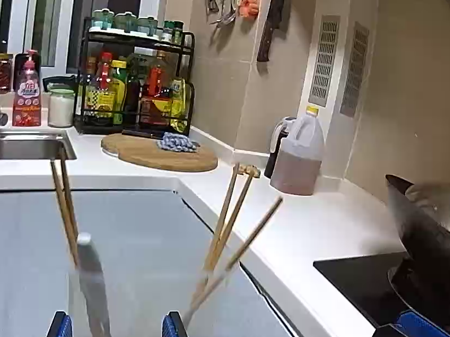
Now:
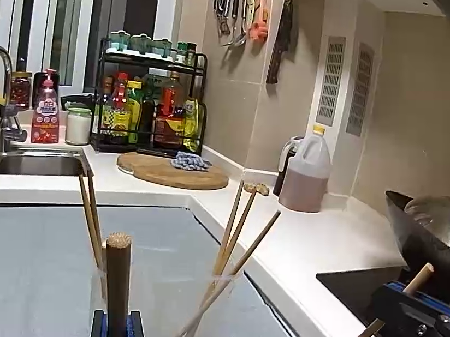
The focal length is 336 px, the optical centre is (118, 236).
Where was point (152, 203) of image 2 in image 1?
[137, 186]
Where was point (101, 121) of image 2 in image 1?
[85, 102]
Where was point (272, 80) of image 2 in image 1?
[263, 58]
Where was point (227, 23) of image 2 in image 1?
[215, 0]
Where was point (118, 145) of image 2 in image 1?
[102, 126]
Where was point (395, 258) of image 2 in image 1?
[395, 244]
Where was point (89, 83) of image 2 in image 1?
[72, 64]
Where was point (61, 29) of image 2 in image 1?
[43, 11]
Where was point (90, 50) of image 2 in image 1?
[73, 31]
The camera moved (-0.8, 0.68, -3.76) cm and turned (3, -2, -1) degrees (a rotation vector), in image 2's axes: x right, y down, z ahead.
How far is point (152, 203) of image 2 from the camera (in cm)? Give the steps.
Same point in image 1: (137, 186)
Lens distortion: small
Without the rotation = (137, 186) rotated by (-3, 2, 1) degrees = (149, 204)
Disparity in x = 149 - 152 = -3 px, too small to triangulate
Depth ≈ 82.9 cm
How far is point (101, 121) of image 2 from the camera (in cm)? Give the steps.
Same point in image 1: (85, 102)
Lens distortion: too large to triangulate
Depth ≈ 113.5 cm
